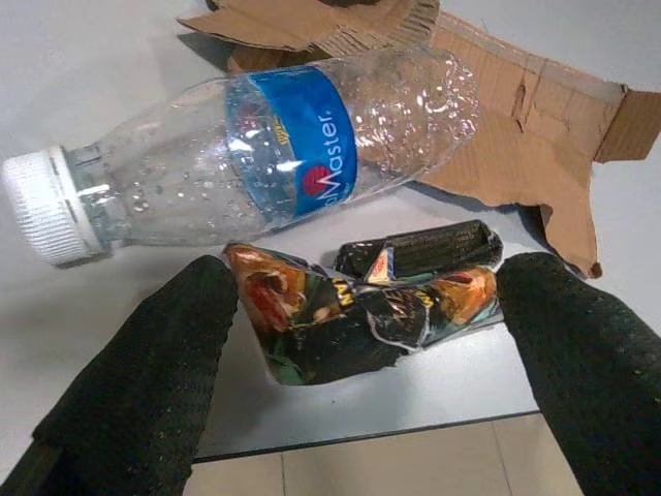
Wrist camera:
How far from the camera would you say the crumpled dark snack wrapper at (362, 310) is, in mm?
Maybe 113 mm.
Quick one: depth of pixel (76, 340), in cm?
It's 11.7 cm away.
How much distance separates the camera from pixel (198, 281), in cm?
About 8.4 cm from the camera.
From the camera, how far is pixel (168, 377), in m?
I'd estimate 0.067 m.
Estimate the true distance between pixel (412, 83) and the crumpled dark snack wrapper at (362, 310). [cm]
My estimate is 9.2 cm.
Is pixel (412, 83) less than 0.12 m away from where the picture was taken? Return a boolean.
false
